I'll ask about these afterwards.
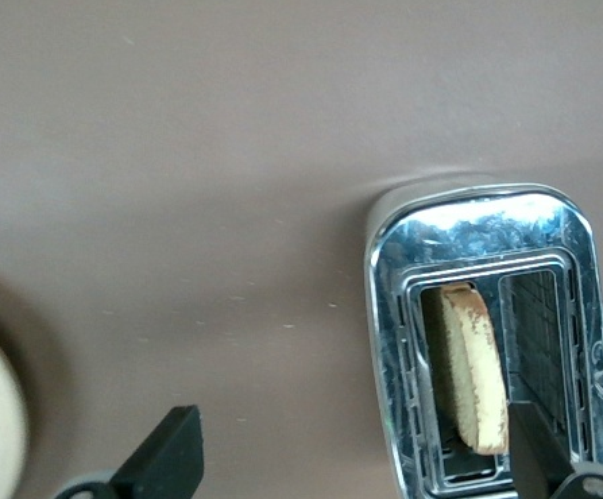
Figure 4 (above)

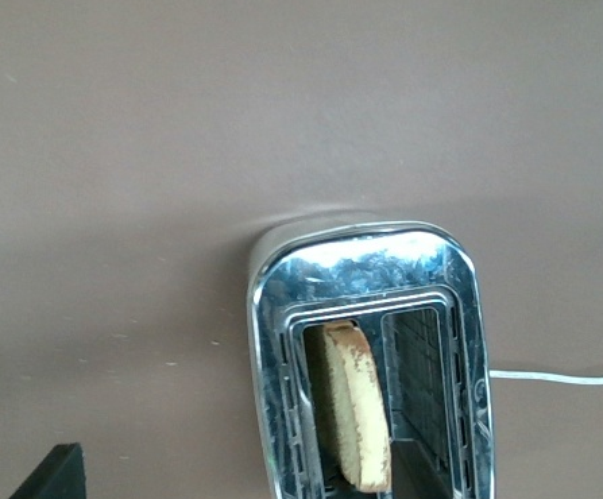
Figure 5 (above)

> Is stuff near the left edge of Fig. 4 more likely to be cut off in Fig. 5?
yes
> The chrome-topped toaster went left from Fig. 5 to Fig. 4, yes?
no
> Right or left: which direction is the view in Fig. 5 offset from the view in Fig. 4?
right
